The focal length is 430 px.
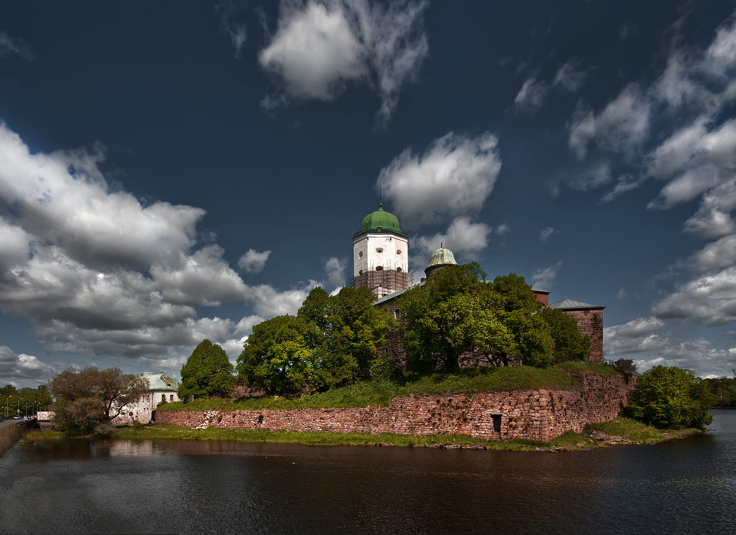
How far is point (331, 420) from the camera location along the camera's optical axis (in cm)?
3525

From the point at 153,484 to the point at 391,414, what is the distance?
17.5 meters

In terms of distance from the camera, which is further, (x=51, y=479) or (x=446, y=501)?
(x=51, y=479)

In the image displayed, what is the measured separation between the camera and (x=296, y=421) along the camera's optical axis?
37344 millimetres

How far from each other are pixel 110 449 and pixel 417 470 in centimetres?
2749

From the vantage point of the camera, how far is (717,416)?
6291 centimetres

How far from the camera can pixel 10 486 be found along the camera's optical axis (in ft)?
64.5

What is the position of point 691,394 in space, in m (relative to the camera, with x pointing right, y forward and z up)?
(27.78, 37.12, -10.92)

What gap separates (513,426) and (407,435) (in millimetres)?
7539

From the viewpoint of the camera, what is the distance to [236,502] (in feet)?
51.0

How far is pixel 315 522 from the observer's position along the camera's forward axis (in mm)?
12859

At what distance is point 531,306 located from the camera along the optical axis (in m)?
34.7

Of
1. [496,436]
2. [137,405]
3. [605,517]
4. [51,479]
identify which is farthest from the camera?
[137,405]

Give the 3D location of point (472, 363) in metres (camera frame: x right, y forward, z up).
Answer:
(10.33, 42.53, -9.50)

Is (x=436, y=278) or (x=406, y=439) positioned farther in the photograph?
(x=436, y=278)

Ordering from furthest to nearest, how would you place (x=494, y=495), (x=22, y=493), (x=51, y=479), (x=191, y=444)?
(x=191, y=444), (x=51, y=479), (x=22, y=493), (x=494, y=495)

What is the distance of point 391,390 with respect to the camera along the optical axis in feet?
112

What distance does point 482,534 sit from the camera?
37.7 feet

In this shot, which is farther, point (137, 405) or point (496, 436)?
point (137, 405)

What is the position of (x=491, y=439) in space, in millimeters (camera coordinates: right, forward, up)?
(7890, 27516, -10939)

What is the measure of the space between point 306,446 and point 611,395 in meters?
25.4

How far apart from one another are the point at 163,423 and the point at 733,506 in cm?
5267

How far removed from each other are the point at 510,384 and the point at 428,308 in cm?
929
